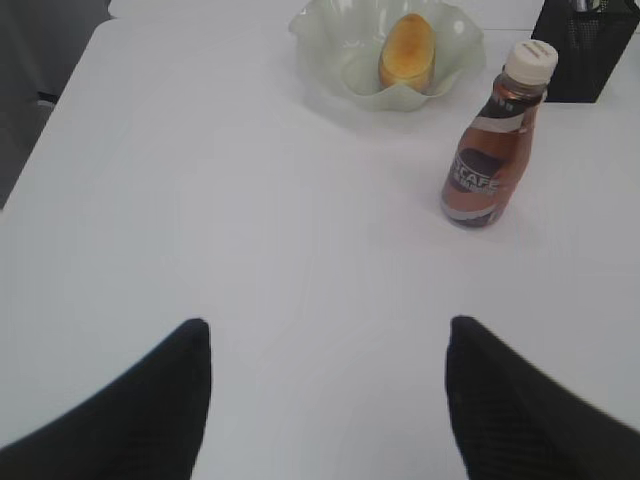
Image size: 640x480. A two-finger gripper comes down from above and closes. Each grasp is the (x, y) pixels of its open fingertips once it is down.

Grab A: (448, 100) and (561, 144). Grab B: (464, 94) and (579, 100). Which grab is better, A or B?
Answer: B

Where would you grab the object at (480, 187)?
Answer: [[475, 83], [559, 108]]

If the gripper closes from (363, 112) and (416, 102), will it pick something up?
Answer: No

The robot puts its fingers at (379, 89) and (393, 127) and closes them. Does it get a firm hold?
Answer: Yes

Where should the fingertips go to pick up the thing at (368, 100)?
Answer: [[339, 105], [428, 104]]

